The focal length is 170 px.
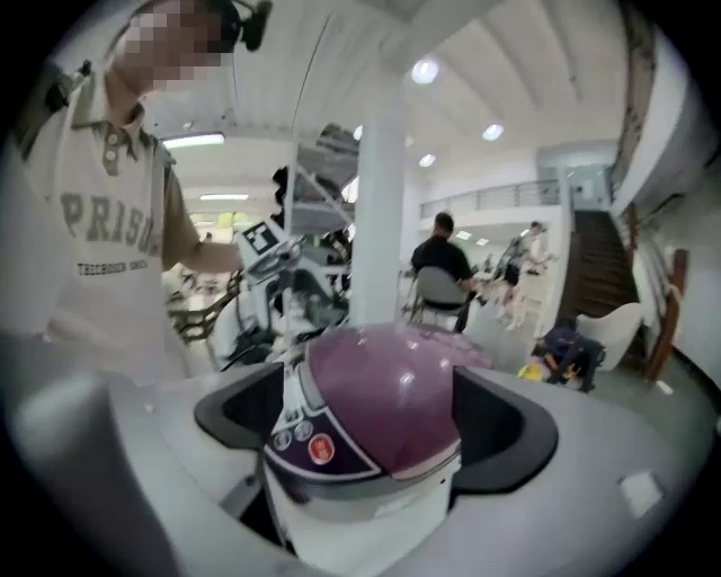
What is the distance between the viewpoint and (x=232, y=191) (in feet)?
11.156

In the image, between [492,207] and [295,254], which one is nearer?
[295,254]

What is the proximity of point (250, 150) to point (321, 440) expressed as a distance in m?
3.667

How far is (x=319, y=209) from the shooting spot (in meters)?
1.054

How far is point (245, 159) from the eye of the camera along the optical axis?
2.329 meters

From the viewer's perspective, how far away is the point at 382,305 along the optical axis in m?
1.102

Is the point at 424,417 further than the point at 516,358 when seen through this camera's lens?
No

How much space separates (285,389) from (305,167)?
61.23 inches

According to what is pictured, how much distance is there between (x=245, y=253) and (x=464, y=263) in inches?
54.20

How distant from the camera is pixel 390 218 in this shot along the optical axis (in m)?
1.013

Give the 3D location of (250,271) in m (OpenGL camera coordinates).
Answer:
(-0.197, 0.022, -0.259)

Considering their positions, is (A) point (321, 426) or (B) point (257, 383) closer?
(B) point (257, 383)

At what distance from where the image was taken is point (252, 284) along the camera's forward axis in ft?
0.853

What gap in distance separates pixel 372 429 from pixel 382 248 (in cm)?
97.7

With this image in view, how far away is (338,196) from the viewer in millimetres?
1098

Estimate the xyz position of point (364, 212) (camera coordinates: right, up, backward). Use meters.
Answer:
(-0.004, 0.440, -0.997)

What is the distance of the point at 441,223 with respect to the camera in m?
1.339

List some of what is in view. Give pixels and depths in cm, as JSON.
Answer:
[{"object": "cooker", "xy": [394, 382], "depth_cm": 16.2}]
